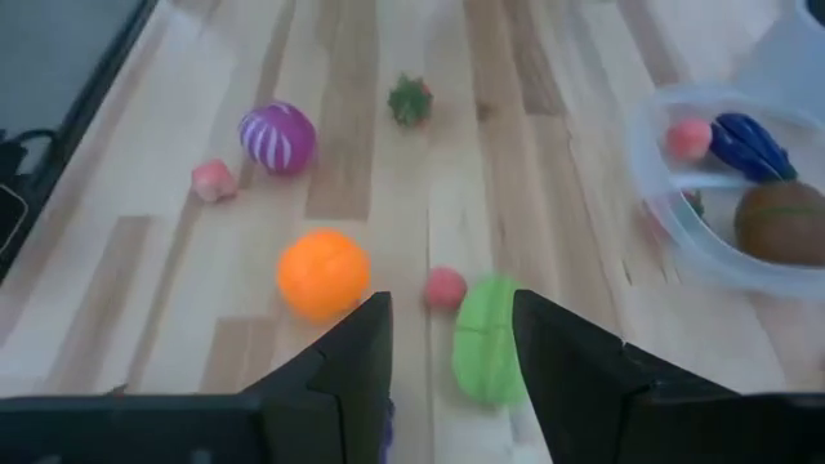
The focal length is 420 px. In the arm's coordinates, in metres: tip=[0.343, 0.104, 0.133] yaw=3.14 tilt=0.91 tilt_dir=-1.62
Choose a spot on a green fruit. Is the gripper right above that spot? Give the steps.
Green fruit: pixel (485, 358)
Where the gripper would land: (418, 407)
Offset right in the image ≈ 0.032 m
Offset up in the image ≈ 0.017 m
Image right, in the arm's axes = (cos(yaw), sin(yaw)) = (cos(3.14), sin(3.14)) = (-1.000, 0.002)
Image up, in the arm's axes = (-sin(yaw), cos(yaw)) = (-0.002, -1.000)
Move = offset right · image right + offset up · image up = 0.032 · (-1.000, 0.002) + 0.017 · (-0.002, -1.000) = (-0.032, -0.017) m
Goal = tip + move = (0.343, 0.104) + (-0.032, -0.017) = (0.311, 0.087) m
Length of the move = √((-0.032)² + (-0.017)²) = 0.036 m
Lined up (within 0.02 m)? 0.036 ≥ 0.02, so no
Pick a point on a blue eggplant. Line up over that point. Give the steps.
Blue eggplant: pixel (745, 147)
Where the gripper would land: (418, 407)
Offset right in the image ≈ 0.250 m
Offset up in the image ≈ 0.183 m
Image right, in the arm's axes = (cos(yaw), sin(yaw)) = (cos(3.14), sin(3.14)) = (-1.000, 0.002)
Image up, in the arm's axes = (-sin(yaw), cos(yaw)) = (-0.002, -1.000)
Move = offset right · image right + offset up · image up = 0.250 · (-1.000, 0.002) + 0.183 · (-0.002, -1.000) = (-0.250, -0.182) m
Goal = tip + move = (0.343, 0.104) + (-0.250, -0.182) = (0.093, -0.078) m
Length of the move = √((-0.250)² + (-0.182)²) = 0.309 m
Lined up before moving (within 0.02 m)? 0.309 ≥ 0.02, so no
